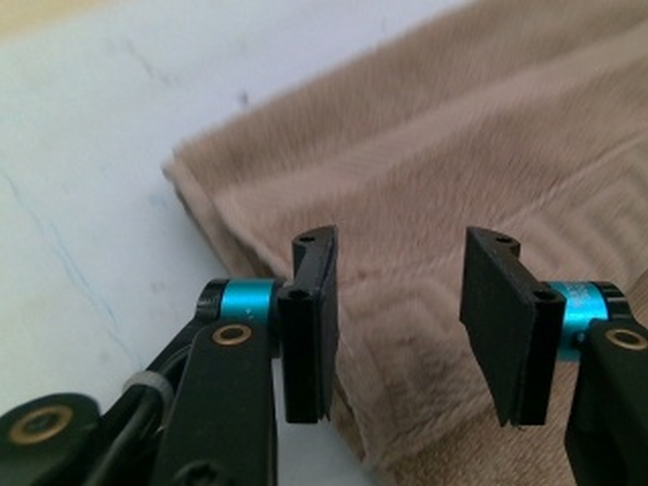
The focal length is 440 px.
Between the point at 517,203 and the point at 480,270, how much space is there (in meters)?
0.079

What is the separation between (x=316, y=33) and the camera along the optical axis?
0.212 m

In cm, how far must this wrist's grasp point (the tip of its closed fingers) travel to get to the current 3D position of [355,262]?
3.0

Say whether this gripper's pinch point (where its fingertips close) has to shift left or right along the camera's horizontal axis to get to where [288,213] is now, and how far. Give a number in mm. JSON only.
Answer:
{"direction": "left", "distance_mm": 31}

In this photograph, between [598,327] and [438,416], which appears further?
[438,416]

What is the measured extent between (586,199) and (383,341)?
99 millimetres

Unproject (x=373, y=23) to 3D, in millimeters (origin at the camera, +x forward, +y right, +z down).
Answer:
(217, 25, -110)

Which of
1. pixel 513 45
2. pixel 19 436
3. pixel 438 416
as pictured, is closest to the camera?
pixel 19 436

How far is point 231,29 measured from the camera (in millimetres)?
211

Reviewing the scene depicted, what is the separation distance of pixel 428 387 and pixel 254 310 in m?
0.053

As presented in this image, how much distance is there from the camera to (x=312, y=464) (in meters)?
0.124

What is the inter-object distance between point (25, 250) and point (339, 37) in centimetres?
15.9

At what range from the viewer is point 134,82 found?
0.194 m

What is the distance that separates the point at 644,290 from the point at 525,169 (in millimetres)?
62

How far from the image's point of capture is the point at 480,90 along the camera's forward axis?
186 mm

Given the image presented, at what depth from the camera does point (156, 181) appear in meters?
0.170

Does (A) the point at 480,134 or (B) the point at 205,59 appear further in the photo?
(B) the point at 205,59

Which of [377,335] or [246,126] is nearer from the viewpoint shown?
[377,335]

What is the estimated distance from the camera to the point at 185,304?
14.8 cm

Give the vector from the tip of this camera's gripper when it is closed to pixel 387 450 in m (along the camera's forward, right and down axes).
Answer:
(-0.011, -0.004, 0.042)

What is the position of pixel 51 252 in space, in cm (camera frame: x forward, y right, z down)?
(15.6, -9.3, 0.3)

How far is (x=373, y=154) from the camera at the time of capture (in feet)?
0.551

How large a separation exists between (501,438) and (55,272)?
14.8 cm

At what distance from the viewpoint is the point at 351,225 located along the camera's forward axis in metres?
0.149

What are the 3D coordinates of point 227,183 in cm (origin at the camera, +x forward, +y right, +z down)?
(16.0, -3.4, -2.1)

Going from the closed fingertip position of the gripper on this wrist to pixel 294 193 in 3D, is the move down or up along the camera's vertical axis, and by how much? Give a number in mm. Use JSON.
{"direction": "up", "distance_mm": 24}

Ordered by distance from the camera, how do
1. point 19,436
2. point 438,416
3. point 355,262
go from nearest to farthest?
point 19,436 < point 438,416 < point 355,262
